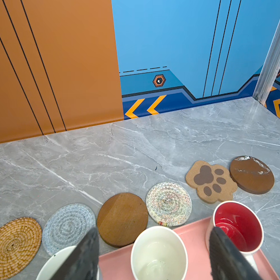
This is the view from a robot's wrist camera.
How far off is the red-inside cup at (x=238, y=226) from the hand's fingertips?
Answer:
about 14.0 in
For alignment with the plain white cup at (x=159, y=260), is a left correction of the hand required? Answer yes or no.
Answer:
no
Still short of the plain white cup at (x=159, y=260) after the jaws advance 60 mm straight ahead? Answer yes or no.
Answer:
yes
